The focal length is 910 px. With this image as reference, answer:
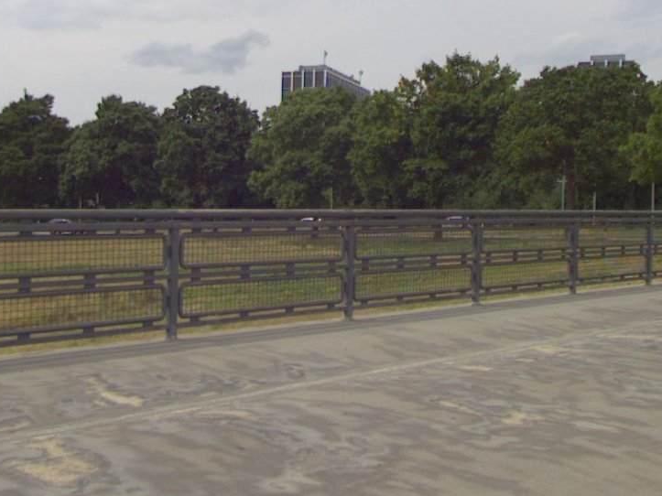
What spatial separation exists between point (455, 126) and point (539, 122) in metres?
5.83

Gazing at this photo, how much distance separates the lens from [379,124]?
66.2m

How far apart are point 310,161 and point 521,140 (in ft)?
62.3

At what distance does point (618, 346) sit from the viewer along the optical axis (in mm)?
8241

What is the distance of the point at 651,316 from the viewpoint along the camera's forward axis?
10.2 meters

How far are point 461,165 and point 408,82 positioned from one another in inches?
280

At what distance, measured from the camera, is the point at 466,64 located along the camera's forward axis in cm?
6441

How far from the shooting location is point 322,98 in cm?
7340

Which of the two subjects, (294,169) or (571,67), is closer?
(571,67)

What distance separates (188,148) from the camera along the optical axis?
78152mm

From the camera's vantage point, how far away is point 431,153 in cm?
6359

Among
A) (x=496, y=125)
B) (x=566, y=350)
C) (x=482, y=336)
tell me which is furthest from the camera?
(x=496, y=125)

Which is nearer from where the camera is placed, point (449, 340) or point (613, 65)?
point (449, 340)

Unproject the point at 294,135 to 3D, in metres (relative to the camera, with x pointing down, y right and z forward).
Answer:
(-8.53, -2.92, 71.30)

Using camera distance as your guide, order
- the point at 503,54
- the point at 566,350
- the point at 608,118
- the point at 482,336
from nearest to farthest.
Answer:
the point at 566,350 < the point at 482,336 < the point at 608,118 < the point at 503,54

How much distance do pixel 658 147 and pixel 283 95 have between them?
119 feet

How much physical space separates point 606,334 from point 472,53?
194 feet

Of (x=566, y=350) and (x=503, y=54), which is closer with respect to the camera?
(x=566, y=350)

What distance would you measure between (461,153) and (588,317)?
53065 mm

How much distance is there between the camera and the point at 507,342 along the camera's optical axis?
26.6 feet

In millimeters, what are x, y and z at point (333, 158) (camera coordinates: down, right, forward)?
(-6681, 103, 70435)

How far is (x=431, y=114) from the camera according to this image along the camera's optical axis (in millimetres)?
62453

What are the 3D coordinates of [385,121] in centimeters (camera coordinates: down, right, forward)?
(-889, 387, 6656)
